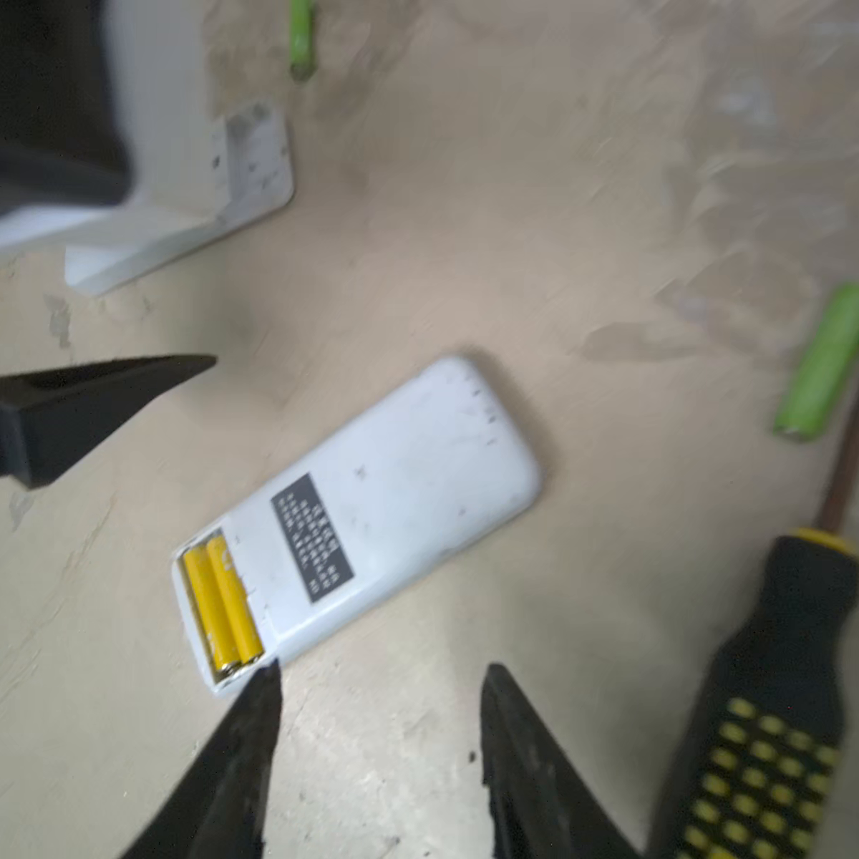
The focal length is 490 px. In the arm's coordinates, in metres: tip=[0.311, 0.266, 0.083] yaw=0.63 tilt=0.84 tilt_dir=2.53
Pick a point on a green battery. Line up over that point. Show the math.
Green battery: pixel (852, 311)
Where the gripper would land: (446, 656)
Gap right in the picture ≈ 0.121 m
Gap up in the picture ≈ 0.088 m
Picture right, in the arm's axes = (cos(yaw), sin(yaw)) = (cos(0.63), sin(0.63)) = (0.808, 0.589)
Picture up, in the arm's axes = (-sin(yaw), cos(yaw)) = (-0.589, 0.808)
Move = gap right × picture right + gap up × picture up = 0.121 × (0.808, 0.589) + 0.088 × (-0.589, 0.808) = (0.046, 0.142) m
New position = tip + move = (0.311, 0.266) + (0.046, 0.142) = (0.357, 0.408) m
Distance to move = √(0.046² + 0.142²) = 0.149 m
Lined up to begin with (within 0.02 m)? 0.149 ≥ 0.02, so no
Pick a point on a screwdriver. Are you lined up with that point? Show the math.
Screwdriver: pixel (746, 785)
Where the gripper would land: (446, 656)
Gap right in the picture ≈ 0.071 m
Gap up in the picture ≈ -0.020 m
Picture right, in the arm's axes = (cos(yaw), sin(yaw)) = (cos(0.63), sin(0.63)) = (0.808, 0.589)
Picture up, in the arm's axes = (-sin(yaw), cos(yaw)) = (-0.589, 0.808)
Move = gap right × picture right + gap up × picture up = 0.071 × (0.808, 0.589) + (-0.020) × (-0.589, 0.808) = (0.069, 0.026) m
New position = tip + move = (0.311, 0.266) + (0.069, 0.026) = (0.380, 0.292) m
Distance to move = √(0.069² + 0.026²) = 0.074 m
Lined up (within 0.02 m)? 0.074 ≥ 0.02, so no
